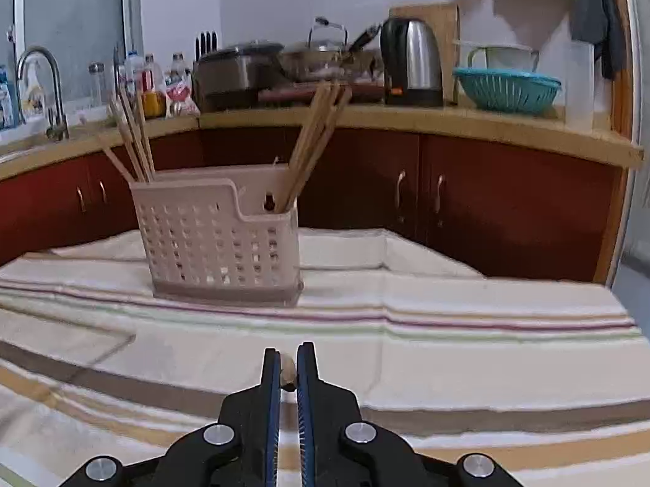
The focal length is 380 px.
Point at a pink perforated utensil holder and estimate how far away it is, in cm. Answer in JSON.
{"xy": [213, 244], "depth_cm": 39.9}
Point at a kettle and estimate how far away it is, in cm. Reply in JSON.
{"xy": [413, 68], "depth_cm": 75.0}
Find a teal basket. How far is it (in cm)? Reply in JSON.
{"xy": [499, 90], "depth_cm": 73.6}
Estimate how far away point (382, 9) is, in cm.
108.7
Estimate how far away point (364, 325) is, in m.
0.37
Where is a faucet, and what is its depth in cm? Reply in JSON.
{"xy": [59, 124], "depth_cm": 113.1}
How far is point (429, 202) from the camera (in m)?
0.68
